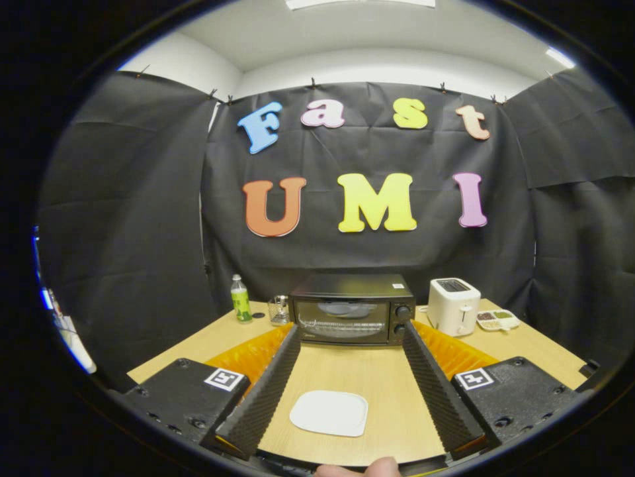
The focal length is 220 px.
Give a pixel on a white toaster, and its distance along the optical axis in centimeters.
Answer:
(454, 305), 48.5 centimeters

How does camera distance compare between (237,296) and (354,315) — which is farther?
(237,296)

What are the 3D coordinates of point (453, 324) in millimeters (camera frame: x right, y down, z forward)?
(383, 288, 487)

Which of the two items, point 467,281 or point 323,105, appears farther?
point 323,105

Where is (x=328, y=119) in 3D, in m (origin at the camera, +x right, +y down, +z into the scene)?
(0.028, -0.711, 0.973)

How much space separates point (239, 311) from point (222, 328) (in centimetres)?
10.9

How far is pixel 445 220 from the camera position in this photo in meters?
0.85

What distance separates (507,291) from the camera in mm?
773

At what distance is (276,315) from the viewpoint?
0.73 metres

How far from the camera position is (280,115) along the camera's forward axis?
1.01 m

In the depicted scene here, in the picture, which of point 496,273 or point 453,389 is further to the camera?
point 496,273

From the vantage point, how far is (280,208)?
1.00 m

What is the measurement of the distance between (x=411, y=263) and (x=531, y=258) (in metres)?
0.73

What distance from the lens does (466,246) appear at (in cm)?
83.6

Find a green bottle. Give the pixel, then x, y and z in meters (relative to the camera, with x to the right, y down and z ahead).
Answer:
[240,300], at (-0.281, 0.244, 0.707)

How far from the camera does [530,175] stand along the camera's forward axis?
68.6cm

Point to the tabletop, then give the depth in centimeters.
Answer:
(381, 378), 38.5 centimeters

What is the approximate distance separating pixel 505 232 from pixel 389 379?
0.97m

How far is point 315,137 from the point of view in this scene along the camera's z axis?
993 mm

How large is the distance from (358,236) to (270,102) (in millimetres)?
1035
